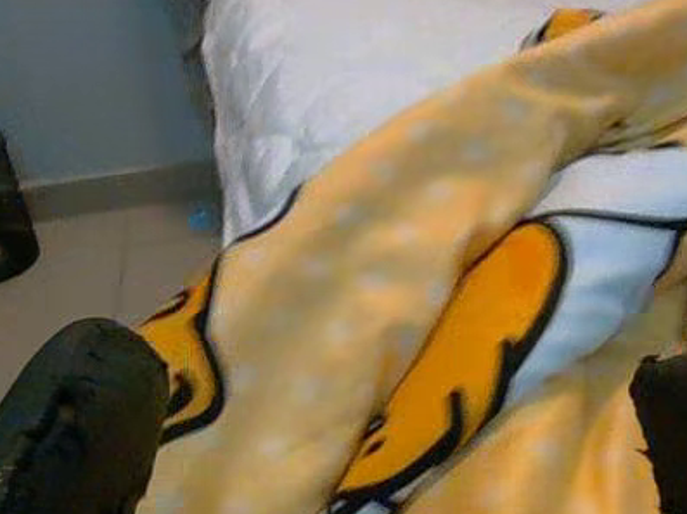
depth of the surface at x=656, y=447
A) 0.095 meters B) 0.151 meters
A
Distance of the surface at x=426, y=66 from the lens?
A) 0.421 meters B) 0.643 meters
B
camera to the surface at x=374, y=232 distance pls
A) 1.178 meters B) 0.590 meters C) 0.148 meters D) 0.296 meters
D
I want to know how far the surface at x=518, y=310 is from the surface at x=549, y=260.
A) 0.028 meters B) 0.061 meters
A
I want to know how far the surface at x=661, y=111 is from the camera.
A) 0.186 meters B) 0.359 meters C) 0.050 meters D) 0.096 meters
B
